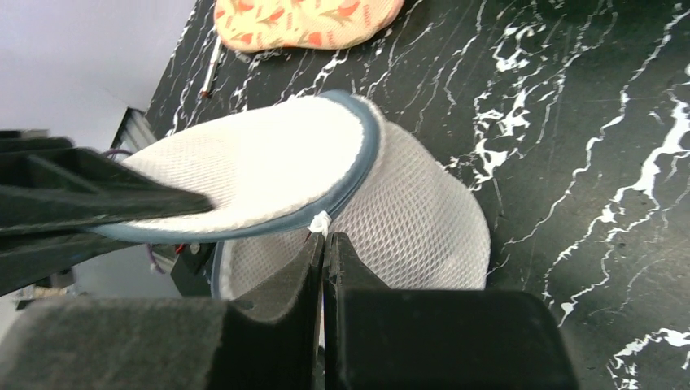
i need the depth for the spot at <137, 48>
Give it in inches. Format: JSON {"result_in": 25.3}
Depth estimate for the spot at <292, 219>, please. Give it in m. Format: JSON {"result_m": 0.153}
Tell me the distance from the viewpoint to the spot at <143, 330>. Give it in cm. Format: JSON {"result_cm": 3.1}
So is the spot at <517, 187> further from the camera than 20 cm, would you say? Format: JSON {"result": true}
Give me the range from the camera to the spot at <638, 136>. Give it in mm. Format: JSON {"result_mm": 237}
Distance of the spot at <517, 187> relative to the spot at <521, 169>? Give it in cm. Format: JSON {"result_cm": 1.5}
